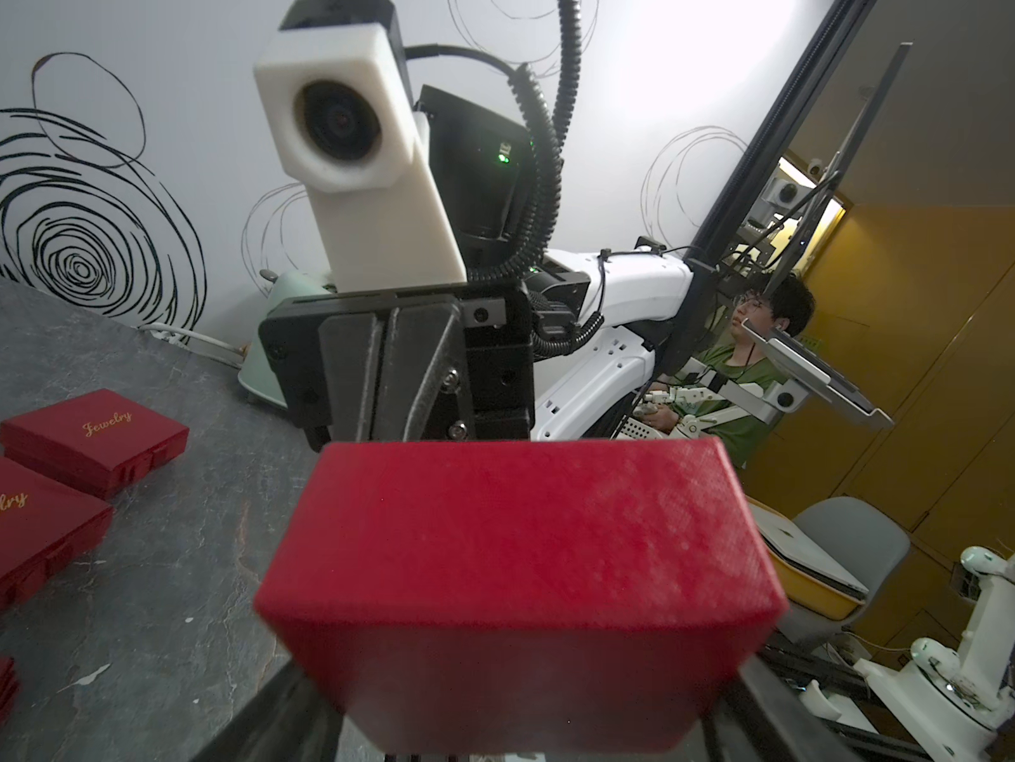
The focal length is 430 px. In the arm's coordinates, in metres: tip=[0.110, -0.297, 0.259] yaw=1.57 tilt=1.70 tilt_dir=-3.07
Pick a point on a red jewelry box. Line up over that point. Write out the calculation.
Red jewelry box: at (96, 440)
Where the gripper would land: (517, 625)
Offset right in the picture ≈ -0.274 m
Offset up in the picture ≈ 0.244 m
Picture right, in the arm's axes = (cos(yaw), sin(yaw)) = (cos(1.57), sin(1.57)) = (0.001, 1.000)
Picture up, in the arm's axes = (-sin(yaw), cos(yaw)) = (-1.000, 0.001)
Move = offset right * picture right + offset up * picture up = -0.274 * (0.001, 1.000) + 0.244 * (-1.000, 0.001) = (-0.244, -0.274) m
New position = tip + move = (0.110, -0.297) + (-0.244, -0.274) = (-0.134, -0.571) m
Distance to move = sqrt((-0.244)^2 + (-0.274)^2) = 0.367 m
Already lined up (within 0.02 m)? 0.367 >= 0.02, so no
